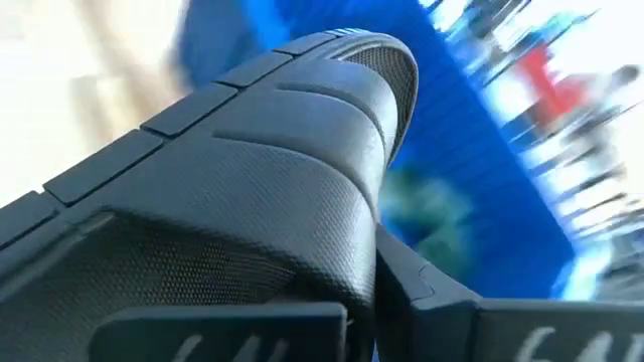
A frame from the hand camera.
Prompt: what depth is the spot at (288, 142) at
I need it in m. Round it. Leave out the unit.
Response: 0.08

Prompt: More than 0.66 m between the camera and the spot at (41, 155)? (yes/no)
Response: No.

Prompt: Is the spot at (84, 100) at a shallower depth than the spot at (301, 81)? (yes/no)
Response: No.

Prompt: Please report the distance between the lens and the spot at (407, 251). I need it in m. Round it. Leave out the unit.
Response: 0.08

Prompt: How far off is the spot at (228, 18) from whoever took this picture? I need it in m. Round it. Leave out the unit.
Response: 0.35

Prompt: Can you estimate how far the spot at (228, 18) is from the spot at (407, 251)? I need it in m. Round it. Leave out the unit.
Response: 0.35

